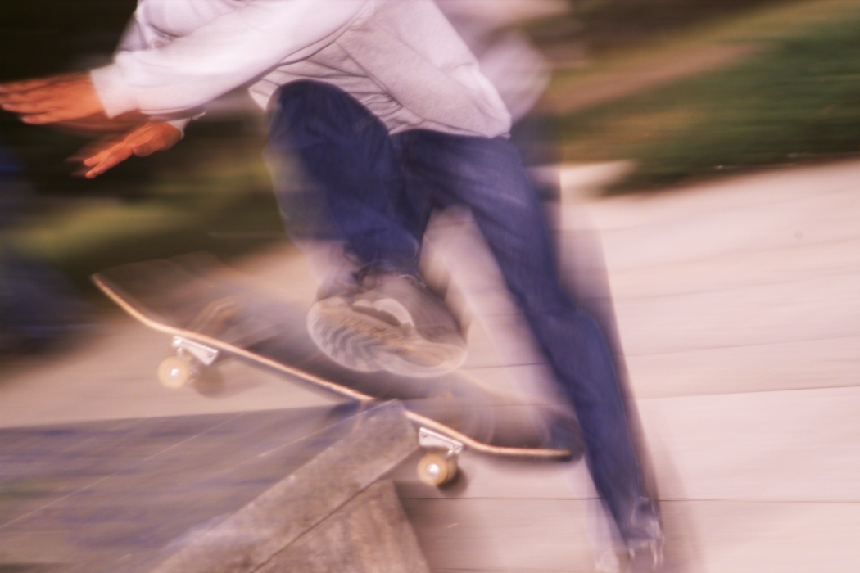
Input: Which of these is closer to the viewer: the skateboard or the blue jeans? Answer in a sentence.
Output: I'd say the blue jeans.
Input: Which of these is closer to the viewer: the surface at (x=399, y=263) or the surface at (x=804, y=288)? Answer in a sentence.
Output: I'd say the surface at (x=399, y=263).
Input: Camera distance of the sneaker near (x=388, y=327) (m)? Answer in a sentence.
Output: It's roughly 1.79 meters from the lens.
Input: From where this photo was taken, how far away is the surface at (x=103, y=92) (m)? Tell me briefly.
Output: Roughly 1.63 meters.
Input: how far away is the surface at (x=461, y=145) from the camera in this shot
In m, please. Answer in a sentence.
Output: It's about 1.81 meters away.
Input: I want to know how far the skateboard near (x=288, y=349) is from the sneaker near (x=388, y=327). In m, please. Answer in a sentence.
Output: They're about 0.35 meters apart.
